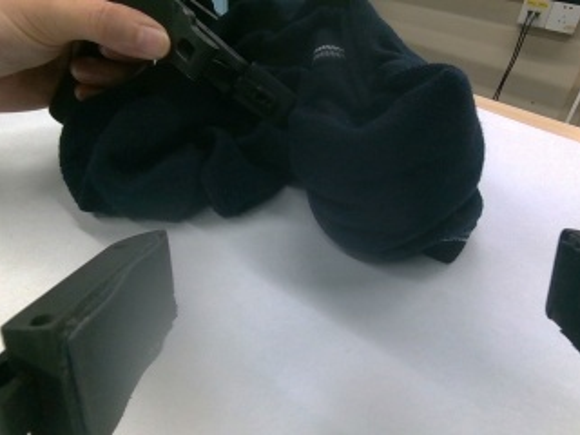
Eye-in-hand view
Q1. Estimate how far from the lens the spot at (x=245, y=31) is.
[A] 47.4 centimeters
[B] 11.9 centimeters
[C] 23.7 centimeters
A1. C

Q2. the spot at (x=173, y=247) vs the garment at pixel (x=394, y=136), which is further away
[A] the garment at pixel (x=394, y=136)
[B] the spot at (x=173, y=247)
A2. B

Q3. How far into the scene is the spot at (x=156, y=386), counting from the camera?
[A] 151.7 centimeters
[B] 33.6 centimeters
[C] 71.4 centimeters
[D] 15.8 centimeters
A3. D

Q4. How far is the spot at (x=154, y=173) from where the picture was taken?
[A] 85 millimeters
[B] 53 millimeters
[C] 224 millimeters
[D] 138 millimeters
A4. C

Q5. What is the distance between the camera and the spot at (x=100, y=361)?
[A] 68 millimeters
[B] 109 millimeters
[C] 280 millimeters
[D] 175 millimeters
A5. A

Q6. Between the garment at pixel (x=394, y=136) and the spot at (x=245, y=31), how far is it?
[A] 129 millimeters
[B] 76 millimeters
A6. A

